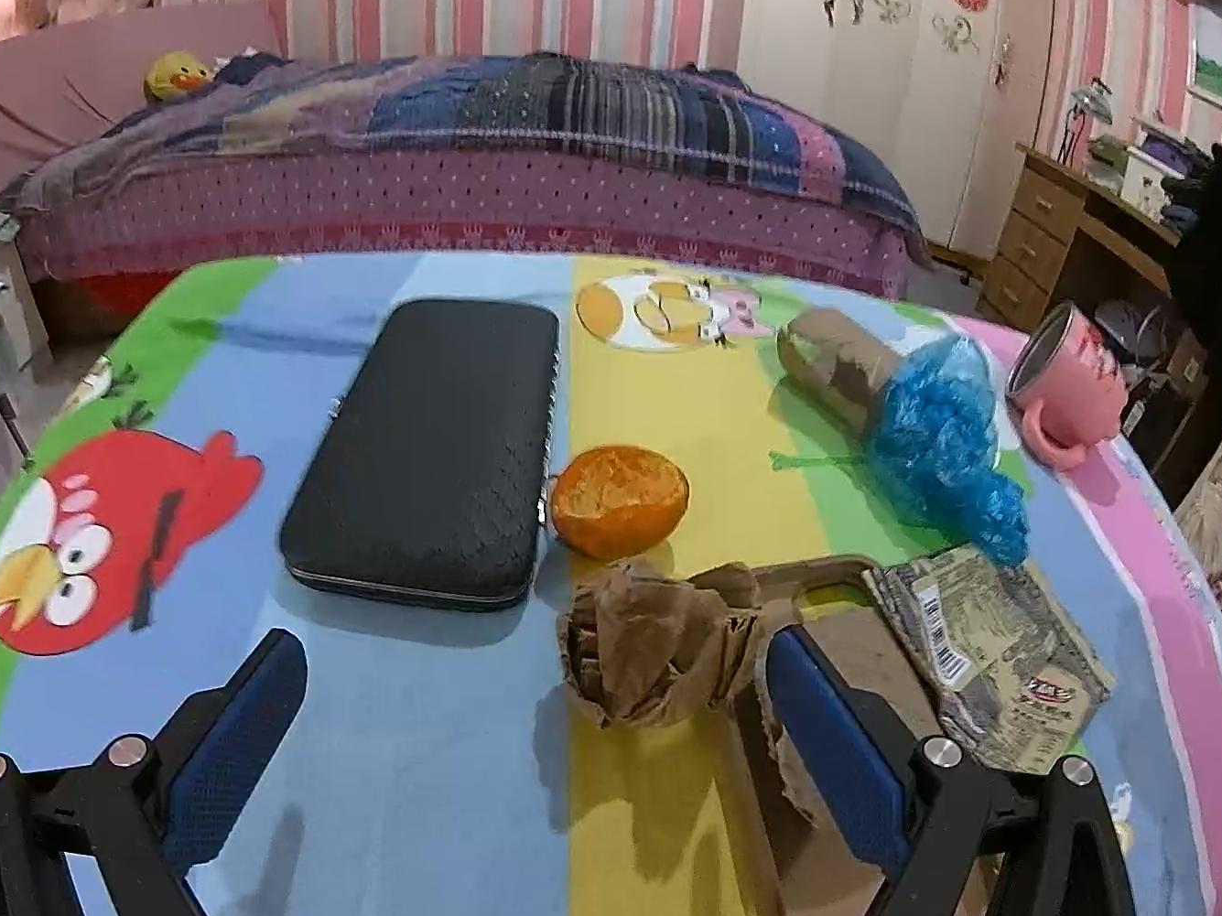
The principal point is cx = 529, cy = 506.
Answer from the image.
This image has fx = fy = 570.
> Measured from the camera, what are the coordinates of the cardboard tube along x right, y down, z forward? Please use cm.
(13.0, -4.9, 21.4)
> where is the blue plastic wad relative to the camera? answer as x, y, z in cm, using x right, y down, z forward.
(16.2, -1.2, 17.6)
> Taking the camera as the origin, where is the crumpled brown paper ball? Express it as x, y, z in cm along x right, y down, z forward.
(2.6, 3.8, 11.6)
> Tell me the coordinates of the orange peel in the camera's frame of reference, where the axes are x right, y down, z forward, in cm.
(2.6, 0.7, 16.6)
> in camera coordinates (x right, y down, z forward), what is the position of the printed wrapper? use cm.
(15.8, 6.1, 13.9)
